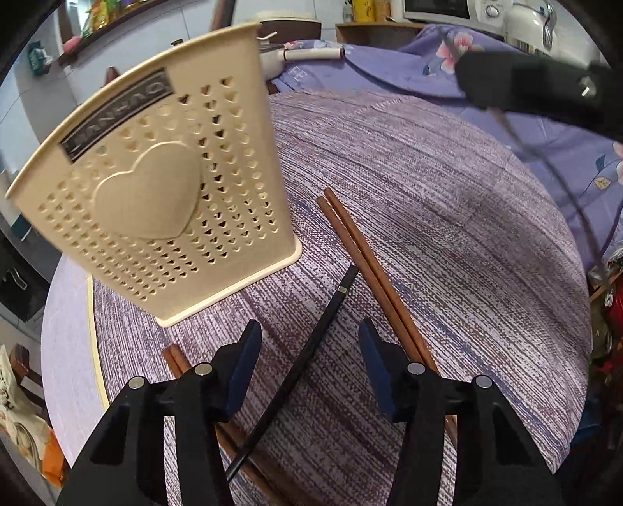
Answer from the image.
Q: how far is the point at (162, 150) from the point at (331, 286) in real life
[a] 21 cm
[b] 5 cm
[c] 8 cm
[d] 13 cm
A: [d]
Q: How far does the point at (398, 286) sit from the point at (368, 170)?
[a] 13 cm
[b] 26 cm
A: [a]
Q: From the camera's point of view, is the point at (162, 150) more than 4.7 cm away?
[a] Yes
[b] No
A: [a]
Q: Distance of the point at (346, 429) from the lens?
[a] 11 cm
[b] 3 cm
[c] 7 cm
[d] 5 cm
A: [a]
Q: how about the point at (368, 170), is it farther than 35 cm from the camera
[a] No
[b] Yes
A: [a]
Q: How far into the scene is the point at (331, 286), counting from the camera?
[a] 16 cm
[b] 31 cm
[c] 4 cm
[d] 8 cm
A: [a]
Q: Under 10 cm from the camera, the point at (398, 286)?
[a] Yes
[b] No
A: [b]
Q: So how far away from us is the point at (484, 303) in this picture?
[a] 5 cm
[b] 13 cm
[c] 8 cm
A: [b]
